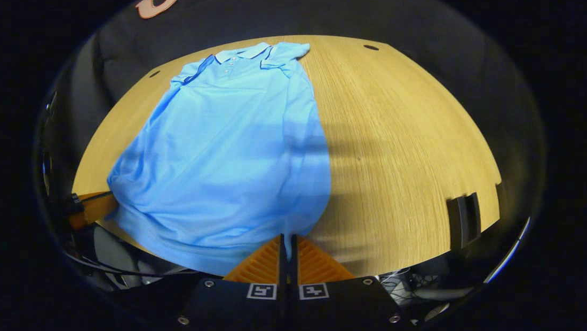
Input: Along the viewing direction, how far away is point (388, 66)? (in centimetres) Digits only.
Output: 31
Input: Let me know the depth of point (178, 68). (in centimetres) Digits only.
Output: 38
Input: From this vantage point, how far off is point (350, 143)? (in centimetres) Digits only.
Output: 19
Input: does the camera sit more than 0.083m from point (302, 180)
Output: Yes
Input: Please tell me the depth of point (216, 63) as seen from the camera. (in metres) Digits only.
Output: 0.33
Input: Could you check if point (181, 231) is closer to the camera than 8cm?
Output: No
